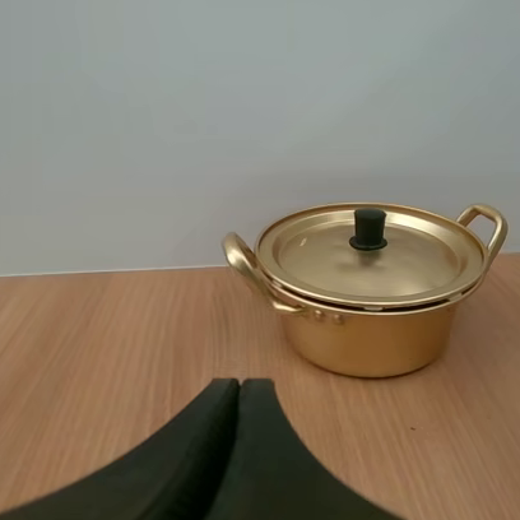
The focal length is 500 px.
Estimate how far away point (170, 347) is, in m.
0.390
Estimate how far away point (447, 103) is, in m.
0.450
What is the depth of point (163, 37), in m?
0.403
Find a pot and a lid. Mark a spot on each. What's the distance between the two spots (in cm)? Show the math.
Pot: at (367, 282), depth ≈ 32.8 cm
Lid: at (365, 256), depth ≈ 35.5 cm
Difference in the image plane ≈ 1.8 cm
Depth difference = 35.5 − 32.8 = 2.7 cm
Straight-line distance = √(difference in the image plane² + depth difference²) = √(1.8² + 2.7²) = 3.2 cm
